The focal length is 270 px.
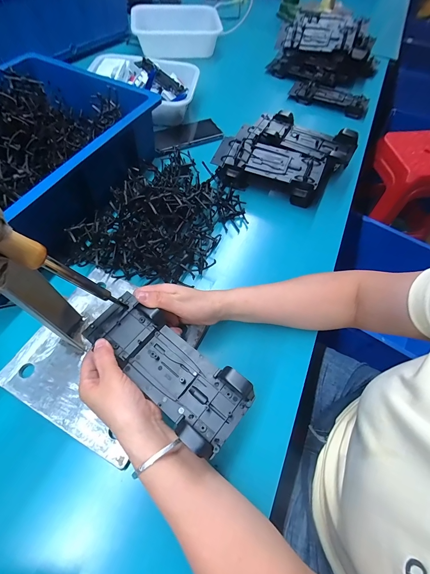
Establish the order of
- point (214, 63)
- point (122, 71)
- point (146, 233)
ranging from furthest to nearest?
point (214, 63), point (122, 71), point (146, 233)

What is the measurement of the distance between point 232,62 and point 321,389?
91.5 centimetres

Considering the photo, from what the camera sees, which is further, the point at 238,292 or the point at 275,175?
the point at 275,175

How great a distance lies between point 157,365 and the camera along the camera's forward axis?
11.57 inches

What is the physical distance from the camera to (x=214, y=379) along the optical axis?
0.932 ft

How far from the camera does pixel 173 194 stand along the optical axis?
399 millimetres

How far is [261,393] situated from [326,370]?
0.226 meters

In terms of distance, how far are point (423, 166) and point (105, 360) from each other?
4.053 feet

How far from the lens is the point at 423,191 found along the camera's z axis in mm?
1023

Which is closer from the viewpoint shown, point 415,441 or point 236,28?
point 415,441

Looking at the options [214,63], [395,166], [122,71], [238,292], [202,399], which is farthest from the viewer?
[395,166]

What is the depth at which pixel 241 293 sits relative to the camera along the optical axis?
34.0 centimetres

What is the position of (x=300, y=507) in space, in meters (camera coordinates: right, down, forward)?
(0.130, 0.337, 0.413)

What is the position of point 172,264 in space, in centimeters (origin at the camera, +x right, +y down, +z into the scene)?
(-6.5, -3.3, 41.3)

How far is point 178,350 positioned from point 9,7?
808 mm

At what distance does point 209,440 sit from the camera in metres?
0.256

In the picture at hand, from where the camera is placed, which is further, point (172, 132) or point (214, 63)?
point (214, 63)

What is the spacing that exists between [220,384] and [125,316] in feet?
0.438

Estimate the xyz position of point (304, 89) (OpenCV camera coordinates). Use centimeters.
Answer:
(21.2, -47.2, 66.3)

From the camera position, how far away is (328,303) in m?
0.337

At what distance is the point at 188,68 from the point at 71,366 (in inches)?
25.90

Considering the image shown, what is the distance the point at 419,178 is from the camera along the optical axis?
0.980 meters

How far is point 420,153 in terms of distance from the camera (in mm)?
1034
